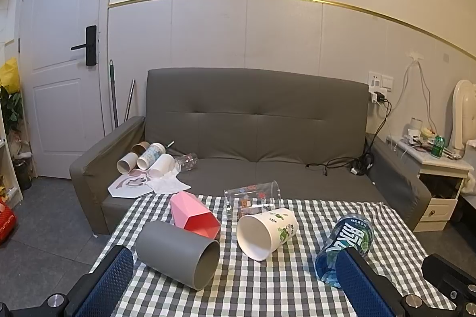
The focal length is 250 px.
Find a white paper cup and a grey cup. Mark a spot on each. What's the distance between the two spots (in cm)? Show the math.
White paper cup: at (262, 233), depth ≈ 36.0 cm
Grey cup: at (183, 255), depth ≈ 28.7 cm
Gap in the image plane ≈ 10.3 cm
Depth gap = 36.0 − 28.7 = 7.3 cm
Total distance = √(gap in the image plane² + depth gap²) = √(10.3² + 7.3²) = 12.6 cm
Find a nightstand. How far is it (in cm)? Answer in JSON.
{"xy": [438, 183], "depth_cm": 114.3}
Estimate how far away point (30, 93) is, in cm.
130.0
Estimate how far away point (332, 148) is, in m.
1.190
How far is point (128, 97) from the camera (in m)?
1.297
